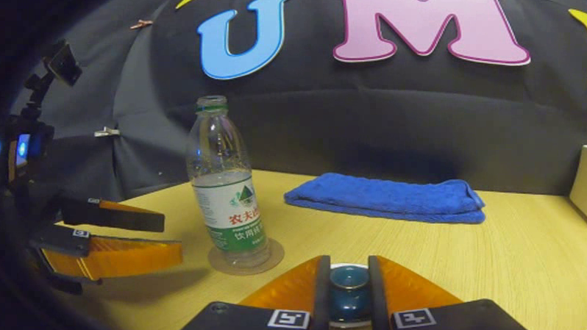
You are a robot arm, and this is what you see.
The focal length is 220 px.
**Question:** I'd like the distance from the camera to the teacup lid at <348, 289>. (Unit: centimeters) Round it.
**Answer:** Roughly 10 cm.

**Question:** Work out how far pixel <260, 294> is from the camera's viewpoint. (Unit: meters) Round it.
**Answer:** Roughly 0.09 m.

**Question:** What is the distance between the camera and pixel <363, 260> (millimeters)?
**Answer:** Roughly 218 mm.

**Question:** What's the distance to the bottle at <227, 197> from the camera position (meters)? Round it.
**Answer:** Roughly 0.20 m.

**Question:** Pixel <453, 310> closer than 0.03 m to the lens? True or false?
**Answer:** False.

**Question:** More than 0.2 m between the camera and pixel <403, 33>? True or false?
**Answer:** True.

